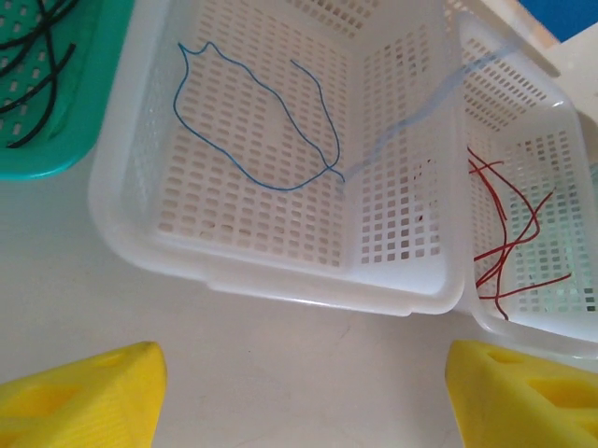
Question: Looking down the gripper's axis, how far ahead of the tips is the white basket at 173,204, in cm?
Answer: 19 centimetres

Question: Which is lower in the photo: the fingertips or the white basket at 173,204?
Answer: the fingertips

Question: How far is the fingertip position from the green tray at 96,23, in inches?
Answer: 8 inches

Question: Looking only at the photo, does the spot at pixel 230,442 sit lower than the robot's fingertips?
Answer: yes

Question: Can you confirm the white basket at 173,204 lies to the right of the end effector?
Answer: no

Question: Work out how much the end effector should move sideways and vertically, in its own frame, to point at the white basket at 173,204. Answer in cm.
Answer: left by 10 centimetres; down by 4 centimetres

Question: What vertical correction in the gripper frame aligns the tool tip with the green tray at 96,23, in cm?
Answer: up by 8 centimetres

